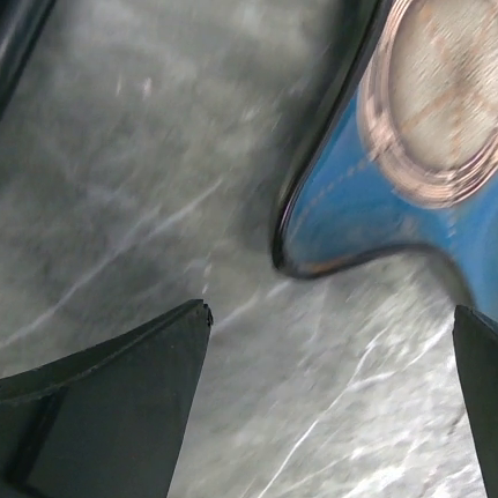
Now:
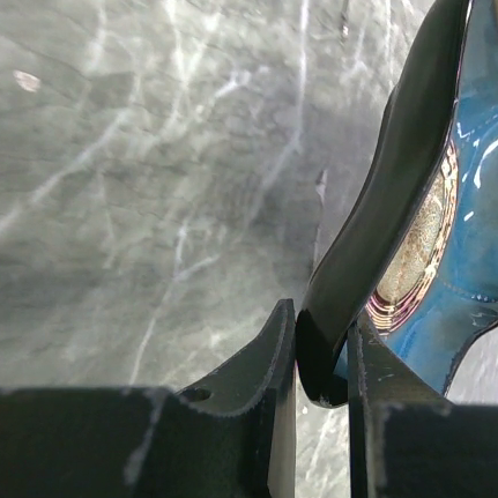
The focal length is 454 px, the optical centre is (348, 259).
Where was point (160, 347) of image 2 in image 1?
[310, 449]
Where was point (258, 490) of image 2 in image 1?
on the gripper
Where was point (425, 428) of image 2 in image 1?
on the gripper
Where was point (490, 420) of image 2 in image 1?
on the gripper
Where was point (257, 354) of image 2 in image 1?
on the gripper
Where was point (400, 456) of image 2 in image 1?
on the gripper
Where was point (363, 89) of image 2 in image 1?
out of view
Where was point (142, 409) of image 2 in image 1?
on the gripper
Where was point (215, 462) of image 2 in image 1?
on the gripper
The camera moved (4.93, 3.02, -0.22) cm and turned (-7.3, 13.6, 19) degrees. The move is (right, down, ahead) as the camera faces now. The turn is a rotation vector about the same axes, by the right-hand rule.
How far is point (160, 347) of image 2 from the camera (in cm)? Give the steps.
In image 1: (310, 449)
Lens distortion: small
With the camera's turn undone = (310, 449) rotated by (7.3, -13.6, -19) degrees = (259, 409)
Disparity in x = 259 − 160 = 99 px
Pixels from centre = 259 − 348 = -89 px
Depth = (focal length × move right − pixels from centre × move ahead) / disparity = (454 × 4.93 − (-89) × (-0.22)) / 99 = (2238.22 − 19.58) / 99 = 2218.64 / 99 = 22.4 cm
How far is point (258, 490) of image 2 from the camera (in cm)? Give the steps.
In image 1: it moves with the camera, so can't triangulate
Depth by eye ≈ 5.6 cm
